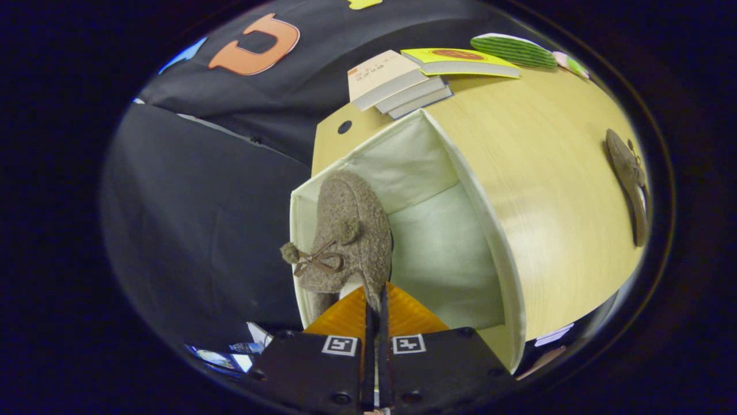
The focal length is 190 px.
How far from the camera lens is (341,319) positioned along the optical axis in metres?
0.086

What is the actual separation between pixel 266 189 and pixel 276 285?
0.501m

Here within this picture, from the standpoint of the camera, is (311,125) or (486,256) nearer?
(486,256)

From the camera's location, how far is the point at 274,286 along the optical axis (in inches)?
27.34

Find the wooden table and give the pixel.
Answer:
(547, 150)

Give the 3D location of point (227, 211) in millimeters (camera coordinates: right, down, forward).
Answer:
(-591, 6, 573)

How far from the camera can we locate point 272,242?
0.724 metres

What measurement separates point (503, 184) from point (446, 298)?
218 millimetres

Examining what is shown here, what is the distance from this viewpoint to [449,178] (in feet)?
0.846

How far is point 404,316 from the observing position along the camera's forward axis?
87 mm

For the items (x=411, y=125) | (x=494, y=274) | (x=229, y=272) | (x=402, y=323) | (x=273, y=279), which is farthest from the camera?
(x=273, y=279)

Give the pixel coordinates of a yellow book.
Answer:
[460, 60]

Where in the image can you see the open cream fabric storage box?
[495, 253]

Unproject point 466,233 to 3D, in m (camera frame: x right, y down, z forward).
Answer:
(0.138, 0.040, 0.251)

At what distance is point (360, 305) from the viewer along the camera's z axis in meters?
0.103

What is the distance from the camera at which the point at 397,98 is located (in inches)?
12.85

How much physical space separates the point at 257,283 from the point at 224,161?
0.616 m

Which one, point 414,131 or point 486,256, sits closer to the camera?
point 414,131

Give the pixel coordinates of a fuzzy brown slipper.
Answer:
(345, 236)

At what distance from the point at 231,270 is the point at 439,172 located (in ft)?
2.742

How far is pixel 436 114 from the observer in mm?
340
